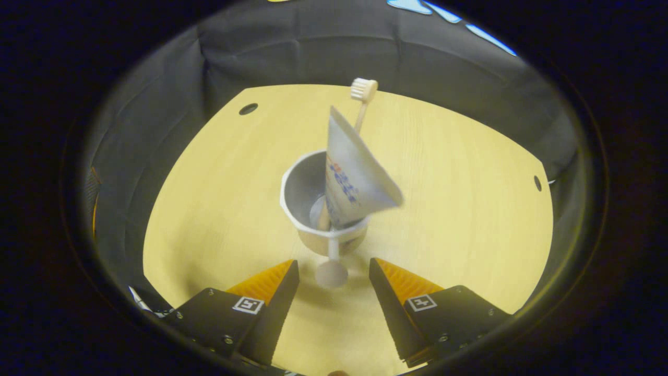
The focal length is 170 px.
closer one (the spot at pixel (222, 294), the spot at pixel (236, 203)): The spot at pixel (222, 294).
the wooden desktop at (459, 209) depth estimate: 8.5 inches.
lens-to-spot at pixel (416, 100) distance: 13.4 inches.
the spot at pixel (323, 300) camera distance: 7.0 inches.
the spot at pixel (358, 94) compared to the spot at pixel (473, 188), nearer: The spot at pixel (358, 94).
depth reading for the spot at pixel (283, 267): 5.1 inches.
